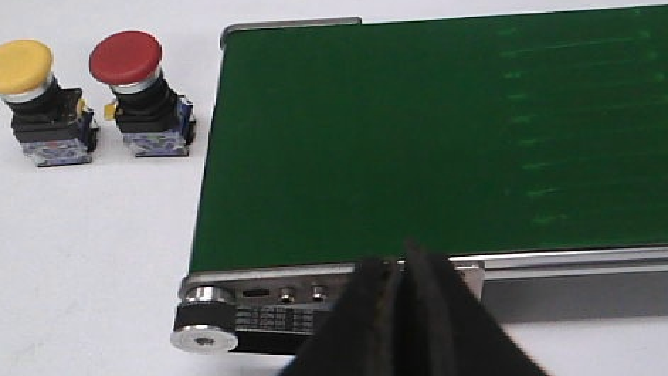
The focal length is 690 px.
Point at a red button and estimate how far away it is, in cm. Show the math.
Location: (128, 56)
Opposite edges: (90, 58), (160, 58)
Span in the image = 160 - 90 = 70 px
Actual span ≈ 3.7 cm
Depth = focal length · actual span / span in the image = 690 · 3.7 / 70 = 36.5 cm
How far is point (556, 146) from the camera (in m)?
0.335
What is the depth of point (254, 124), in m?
0.352
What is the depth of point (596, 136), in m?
0.338
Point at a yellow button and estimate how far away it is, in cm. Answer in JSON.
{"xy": [14, 67], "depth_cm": 37.3}
